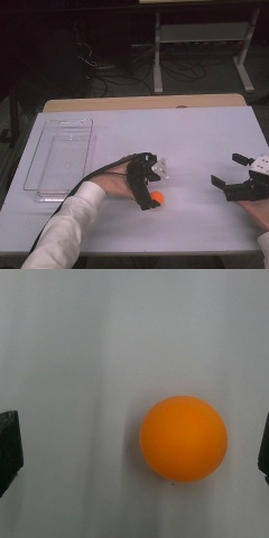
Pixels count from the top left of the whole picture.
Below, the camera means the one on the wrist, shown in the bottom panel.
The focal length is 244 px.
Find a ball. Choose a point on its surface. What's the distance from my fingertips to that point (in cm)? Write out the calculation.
Where the fingertips would meet: pixel (139, 419), depth ≈ 11.4 cm
Ball: pixel (183, 437), depth ≈ 10.4 cm
Ahead = object depth - fingertip depth = 10.4 - 11.4 = -1.0 cm
Right of the fingertips ≈ 1.8 cm
Down from the fingertips ≈ 0.7 cm
Straight-line distance = √(ahead² + right² + down²) = √((-1.0)² + 1.8² + 0.7²) = 2.2 cm
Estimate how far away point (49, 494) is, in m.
0.144
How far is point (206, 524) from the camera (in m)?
0.133
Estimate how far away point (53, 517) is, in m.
0.142
